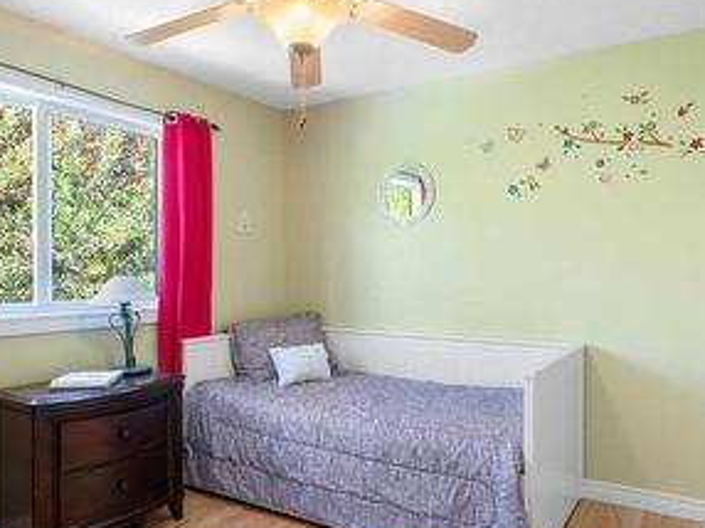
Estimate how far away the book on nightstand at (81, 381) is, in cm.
243.4
